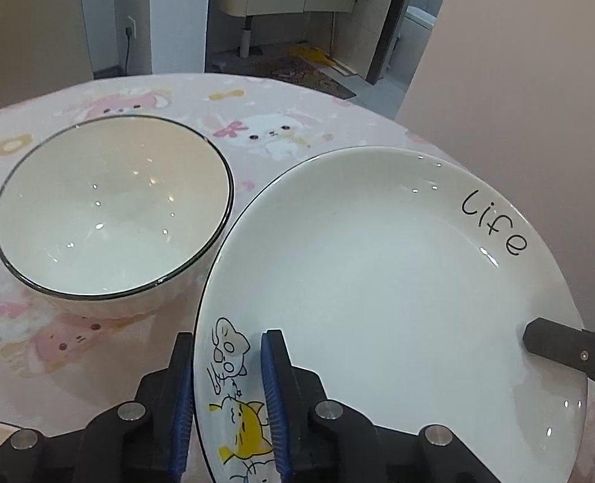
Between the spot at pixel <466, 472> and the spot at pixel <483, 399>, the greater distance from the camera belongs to the spot at pixel <483, 399>.
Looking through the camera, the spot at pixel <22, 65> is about 76.1 cm away.
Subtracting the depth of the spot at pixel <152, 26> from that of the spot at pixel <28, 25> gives -37.2 cm.
